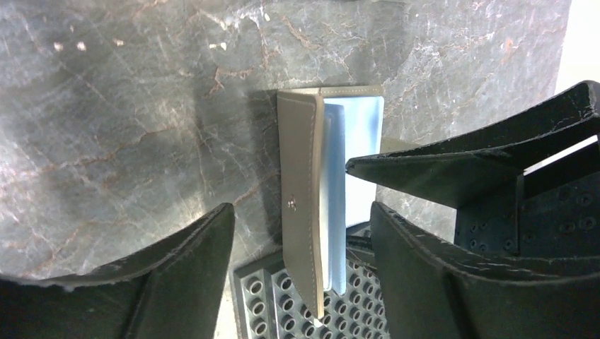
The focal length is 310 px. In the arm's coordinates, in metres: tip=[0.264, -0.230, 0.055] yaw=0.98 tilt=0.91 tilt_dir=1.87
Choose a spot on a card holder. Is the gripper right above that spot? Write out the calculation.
Card holder: at (330, 118)
Going straight down, the gripper lands at: (252, 188)
Offset right in the picture ≈ 0.018 m
Offset up in the picture ≈ 0.043 m
Picture right, in the arm's axes = (cos(yaw), sin(yaw)) = (cos(0.98), sin(0.98)) = (0.557, 0.830)
Picture up, in the arm's axes = (-sin(yaw), cos(yaw)) = (-0.830, 0.557)
Move = offset right × picture right + offset up × picture up = 0.018 × (0.557, 0.830) + 0.043 × (-0.830, 0.557) = (-0.026, 0.039) m
New position = tip + move = (0.264, -0.230) + (-0.026, 0.039) = (0.238, -0.191) m
Distance to move = √((-0.026)² + 0.039²) = 0.047 m
Lined up (within 0.02 m)? 0.047 ≥ 0.02, so no
